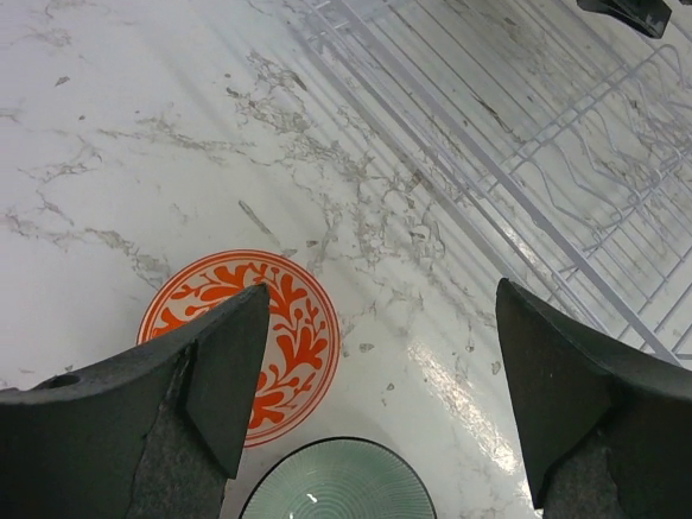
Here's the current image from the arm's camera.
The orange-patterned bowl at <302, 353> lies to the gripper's left.
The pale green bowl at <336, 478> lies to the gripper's left.
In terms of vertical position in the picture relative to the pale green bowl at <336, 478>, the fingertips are further up.
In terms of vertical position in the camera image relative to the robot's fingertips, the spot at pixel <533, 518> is further down.
